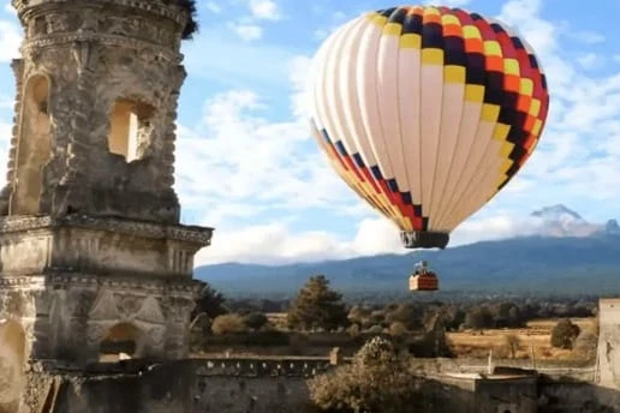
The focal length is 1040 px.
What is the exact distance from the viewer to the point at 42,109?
27.8 meters

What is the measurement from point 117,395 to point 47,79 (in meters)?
8.75

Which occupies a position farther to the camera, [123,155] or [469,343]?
[469,343]

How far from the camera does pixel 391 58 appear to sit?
2537 cm

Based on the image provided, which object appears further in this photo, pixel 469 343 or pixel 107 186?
pixel 469 343

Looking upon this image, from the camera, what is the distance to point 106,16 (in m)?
25.8

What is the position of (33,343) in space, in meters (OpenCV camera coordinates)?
(-6.31, 3.14, 24.06)

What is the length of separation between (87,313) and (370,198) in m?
7.89

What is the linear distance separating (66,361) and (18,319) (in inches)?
76.6

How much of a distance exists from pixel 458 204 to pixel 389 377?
479 cm

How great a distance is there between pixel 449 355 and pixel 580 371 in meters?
18.9

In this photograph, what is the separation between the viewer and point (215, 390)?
81.9ft

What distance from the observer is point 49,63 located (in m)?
26.2

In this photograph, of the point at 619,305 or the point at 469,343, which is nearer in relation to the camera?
the point at 619,305

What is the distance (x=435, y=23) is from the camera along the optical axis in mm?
25613

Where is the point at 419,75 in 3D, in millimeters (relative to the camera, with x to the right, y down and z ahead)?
(2664, -3189, 25147)

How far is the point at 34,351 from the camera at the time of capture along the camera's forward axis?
2395 cm

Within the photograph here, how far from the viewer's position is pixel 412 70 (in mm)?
25182

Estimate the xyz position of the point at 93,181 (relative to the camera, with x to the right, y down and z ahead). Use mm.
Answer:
(-5250, -598, 25441)

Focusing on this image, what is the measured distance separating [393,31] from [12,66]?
10.00m

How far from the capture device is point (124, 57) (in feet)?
85.6
